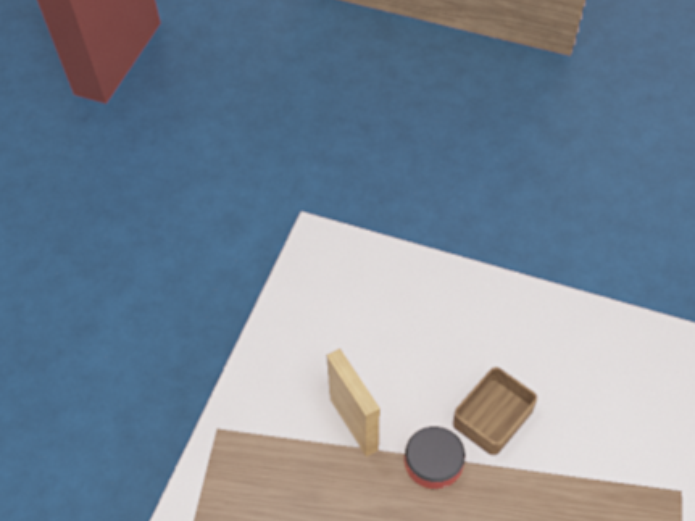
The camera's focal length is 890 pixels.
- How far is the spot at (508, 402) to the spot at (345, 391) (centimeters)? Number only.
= 26.7
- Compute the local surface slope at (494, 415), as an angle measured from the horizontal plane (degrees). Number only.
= 0
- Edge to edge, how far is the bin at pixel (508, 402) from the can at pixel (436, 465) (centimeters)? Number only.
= 1.7
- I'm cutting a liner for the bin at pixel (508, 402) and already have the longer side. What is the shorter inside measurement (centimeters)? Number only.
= 7.5
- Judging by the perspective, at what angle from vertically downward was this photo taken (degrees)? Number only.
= 35
